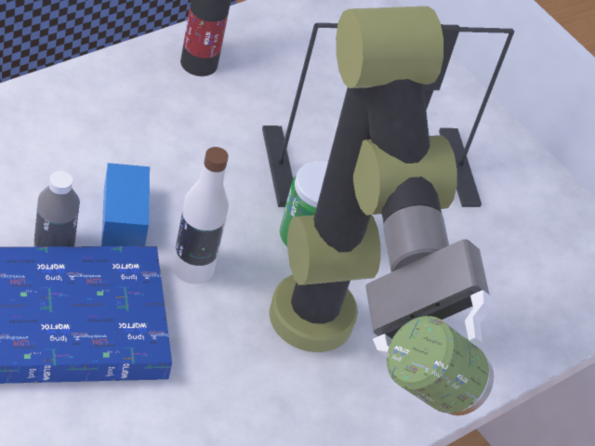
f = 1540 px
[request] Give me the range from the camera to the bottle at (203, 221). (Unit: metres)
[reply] 2.06 m
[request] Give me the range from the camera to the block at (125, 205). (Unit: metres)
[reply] 2.15 m
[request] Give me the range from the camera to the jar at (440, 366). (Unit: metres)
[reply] 1.65 m
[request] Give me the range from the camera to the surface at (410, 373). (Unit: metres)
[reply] 1.67 m
